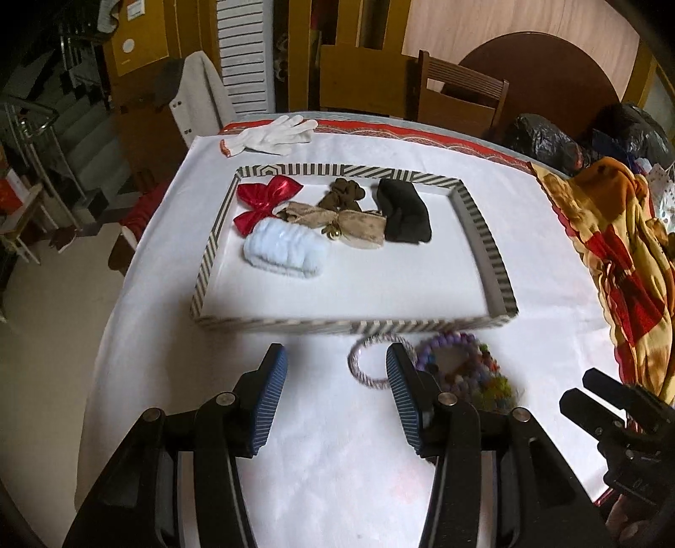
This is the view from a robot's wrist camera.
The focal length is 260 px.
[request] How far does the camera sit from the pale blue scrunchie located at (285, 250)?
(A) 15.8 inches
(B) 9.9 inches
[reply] (B) 9.9 inches
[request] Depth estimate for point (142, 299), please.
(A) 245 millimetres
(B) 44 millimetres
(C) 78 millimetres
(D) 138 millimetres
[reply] (A) 245 millimetres
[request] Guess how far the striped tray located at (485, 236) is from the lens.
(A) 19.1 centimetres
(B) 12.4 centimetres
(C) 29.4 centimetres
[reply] (C) 29.4 centimetres
